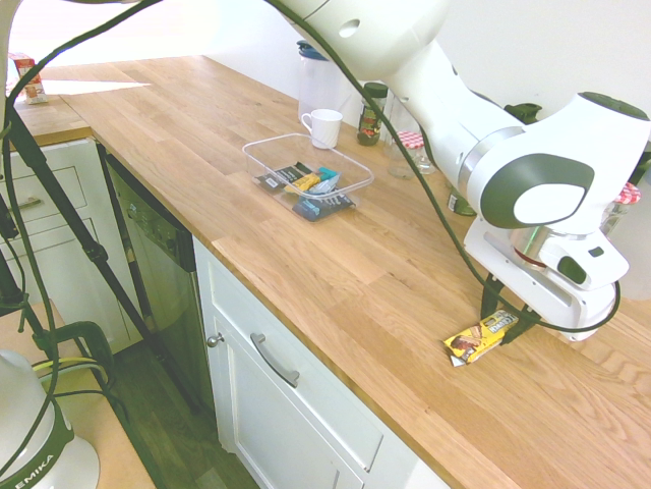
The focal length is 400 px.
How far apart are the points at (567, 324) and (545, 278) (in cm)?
5.7
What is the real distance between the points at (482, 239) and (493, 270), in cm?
4.5
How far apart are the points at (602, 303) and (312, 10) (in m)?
0.414
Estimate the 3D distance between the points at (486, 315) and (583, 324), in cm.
16.2
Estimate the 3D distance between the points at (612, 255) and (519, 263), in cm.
10.1
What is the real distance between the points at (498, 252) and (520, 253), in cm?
4.7
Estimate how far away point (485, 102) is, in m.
0.432
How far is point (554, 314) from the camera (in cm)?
47.7
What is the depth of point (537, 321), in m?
0.525
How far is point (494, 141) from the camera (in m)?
0.380
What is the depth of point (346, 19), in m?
0.239
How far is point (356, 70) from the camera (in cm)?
27.9
